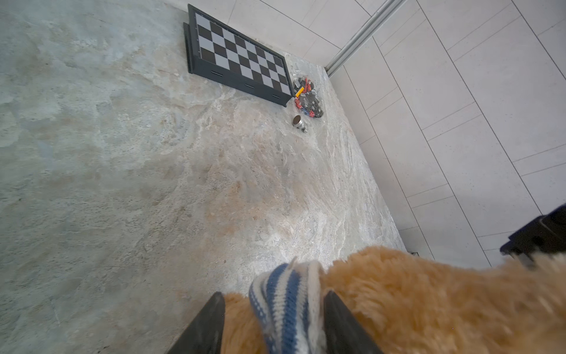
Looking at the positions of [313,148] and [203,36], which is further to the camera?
[313,148]

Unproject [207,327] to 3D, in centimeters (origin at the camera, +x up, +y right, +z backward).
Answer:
(-4.7, -2.4, -7.1)

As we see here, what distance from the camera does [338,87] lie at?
2.660ft

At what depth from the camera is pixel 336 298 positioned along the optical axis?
0.085 metres

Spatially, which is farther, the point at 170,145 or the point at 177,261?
the point at 170,145

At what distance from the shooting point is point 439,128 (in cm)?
60.6

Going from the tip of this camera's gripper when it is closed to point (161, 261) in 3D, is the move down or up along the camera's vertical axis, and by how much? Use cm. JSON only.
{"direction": "down", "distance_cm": 3.4}

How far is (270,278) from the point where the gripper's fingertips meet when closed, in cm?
1.4

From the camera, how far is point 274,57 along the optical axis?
1.660 ft

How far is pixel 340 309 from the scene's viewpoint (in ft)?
0.255

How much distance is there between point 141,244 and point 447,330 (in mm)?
286

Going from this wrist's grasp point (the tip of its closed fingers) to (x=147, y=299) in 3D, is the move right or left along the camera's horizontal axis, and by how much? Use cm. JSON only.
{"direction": "left", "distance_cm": 14.4}

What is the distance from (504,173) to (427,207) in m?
0.193

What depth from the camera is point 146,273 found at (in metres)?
0.235

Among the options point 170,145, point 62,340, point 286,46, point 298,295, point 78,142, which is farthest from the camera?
point 286,46

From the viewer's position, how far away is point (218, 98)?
1.301 ft

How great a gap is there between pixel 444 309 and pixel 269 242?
0.272 meters

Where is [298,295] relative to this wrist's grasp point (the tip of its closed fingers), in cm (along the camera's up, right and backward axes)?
(0.3, 1.3, -0.1)

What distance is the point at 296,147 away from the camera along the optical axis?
49.4 cm

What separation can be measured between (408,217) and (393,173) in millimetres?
155

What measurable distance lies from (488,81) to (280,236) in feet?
2.216

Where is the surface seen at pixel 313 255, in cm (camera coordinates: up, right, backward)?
(-12.7, 8.2, -40.3)

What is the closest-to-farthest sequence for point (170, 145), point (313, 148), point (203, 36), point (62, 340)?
point (62, 340) → point (170, 145) → point (203, 36) → point (313, 148)

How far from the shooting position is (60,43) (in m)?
0.267

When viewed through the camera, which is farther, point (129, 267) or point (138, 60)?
point (138, 60)

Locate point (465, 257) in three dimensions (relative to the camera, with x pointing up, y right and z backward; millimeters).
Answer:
(-198, 601, -611)

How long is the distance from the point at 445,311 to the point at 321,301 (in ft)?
0.206
